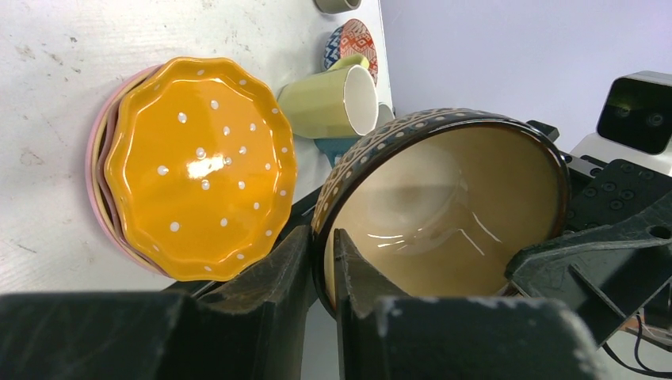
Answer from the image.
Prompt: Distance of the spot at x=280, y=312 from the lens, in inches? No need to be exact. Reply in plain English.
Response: The spot at x=280, y=312 has a depth from the camera of 3 in.

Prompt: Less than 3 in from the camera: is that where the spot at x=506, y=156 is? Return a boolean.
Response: false

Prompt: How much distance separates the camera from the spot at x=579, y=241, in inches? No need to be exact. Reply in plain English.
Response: The depth of the spot at x=579, y=241 is 6 in.

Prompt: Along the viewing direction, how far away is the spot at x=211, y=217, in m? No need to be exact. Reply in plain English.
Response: From where the picture was taken, the spot at x=211, y=217 is about 0.31 m away.

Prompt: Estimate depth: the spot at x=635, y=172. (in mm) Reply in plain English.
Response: The spot at x=635, y=172 appears at a camera distance of 195 mm.

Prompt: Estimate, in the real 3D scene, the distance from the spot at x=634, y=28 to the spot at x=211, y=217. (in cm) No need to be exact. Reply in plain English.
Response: The distance of the spot at x=634, y=28 from the spot at x=211, y=217 is about 72 cm.

